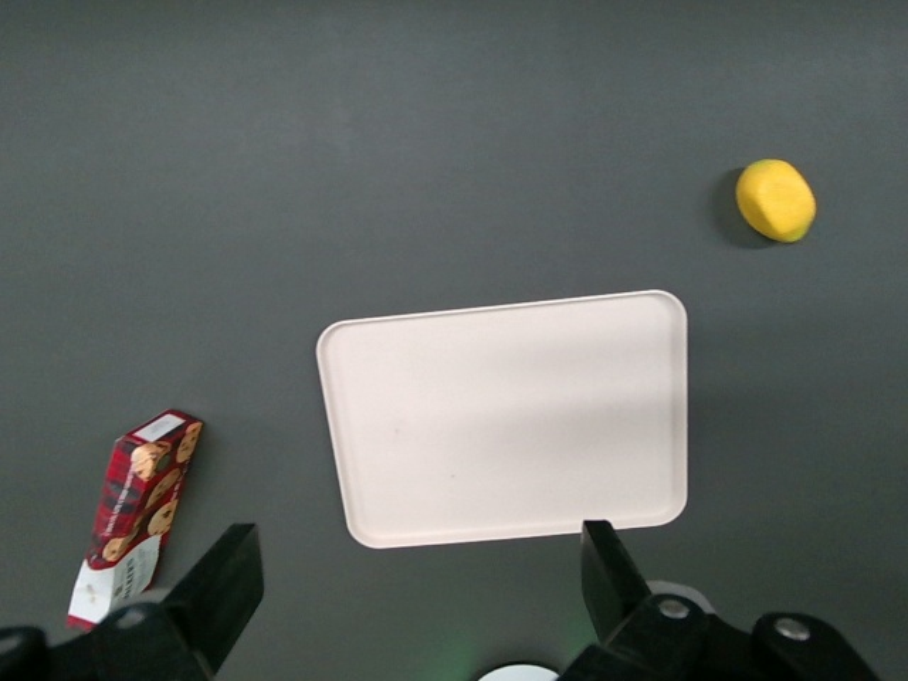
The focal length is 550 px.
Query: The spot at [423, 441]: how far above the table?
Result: 0.000m.
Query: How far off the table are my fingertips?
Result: 0.407m.
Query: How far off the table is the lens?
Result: 0.553m.
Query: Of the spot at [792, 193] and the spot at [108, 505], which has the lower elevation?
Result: The spot at [792, 193].
